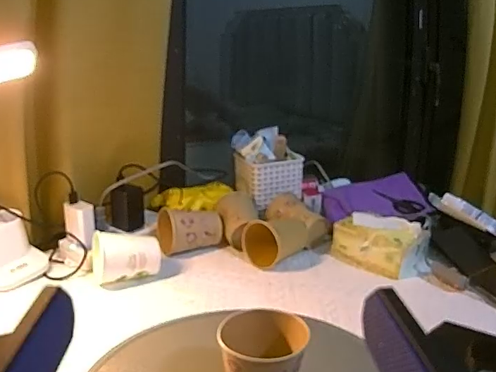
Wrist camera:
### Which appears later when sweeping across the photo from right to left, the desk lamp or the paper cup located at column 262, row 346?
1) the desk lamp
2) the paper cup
1

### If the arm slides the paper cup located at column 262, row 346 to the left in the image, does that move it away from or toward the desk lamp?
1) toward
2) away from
1

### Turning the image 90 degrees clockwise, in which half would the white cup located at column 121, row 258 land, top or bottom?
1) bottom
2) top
2

